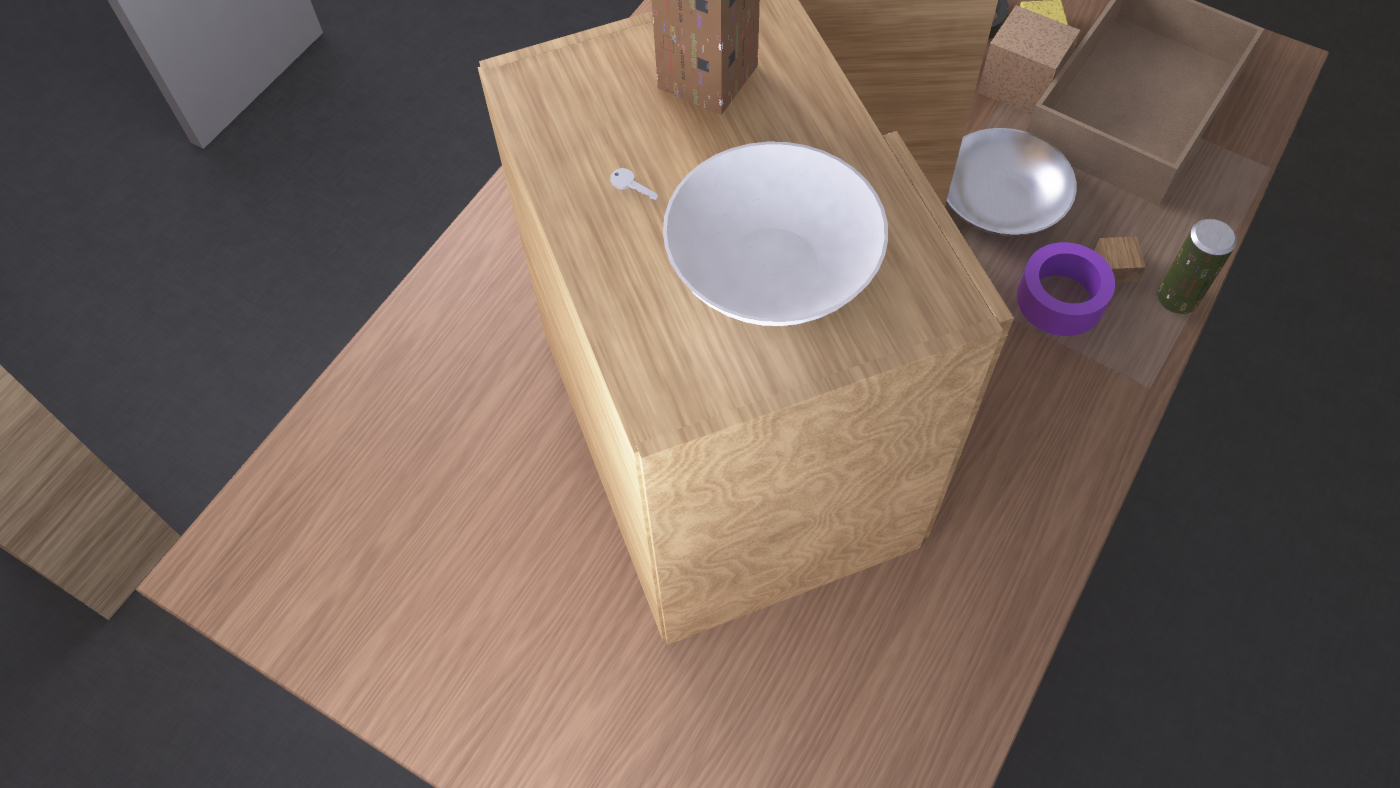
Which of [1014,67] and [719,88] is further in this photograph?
[1014,67]

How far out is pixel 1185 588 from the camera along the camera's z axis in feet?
7.08

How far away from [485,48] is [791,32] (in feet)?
6.34

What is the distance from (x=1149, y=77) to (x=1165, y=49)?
0.06 m

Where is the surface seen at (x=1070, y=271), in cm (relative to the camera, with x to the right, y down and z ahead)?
(47.5, -15.7, 150.6)

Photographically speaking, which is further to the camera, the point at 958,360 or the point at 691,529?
the point at 691,529

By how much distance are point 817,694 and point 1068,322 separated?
55.8 cm

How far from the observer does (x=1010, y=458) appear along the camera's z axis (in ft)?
4.57

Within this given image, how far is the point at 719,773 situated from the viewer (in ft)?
4.00

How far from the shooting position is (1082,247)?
4.859 ft

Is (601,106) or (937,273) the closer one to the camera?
(937,273)

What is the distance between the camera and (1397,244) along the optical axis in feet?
8.29

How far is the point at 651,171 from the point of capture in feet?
3.36

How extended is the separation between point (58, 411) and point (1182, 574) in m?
2.23

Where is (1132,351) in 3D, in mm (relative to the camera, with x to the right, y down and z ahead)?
(538, -53, 1461)

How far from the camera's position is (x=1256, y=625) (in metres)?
2.12

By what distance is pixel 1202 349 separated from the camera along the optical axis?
2.41 metres

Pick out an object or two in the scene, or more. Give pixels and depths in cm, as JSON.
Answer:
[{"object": "box", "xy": [1026, 58], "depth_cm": 158.1}, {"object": "block", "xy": [1122, 257], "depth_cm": 149.2}]
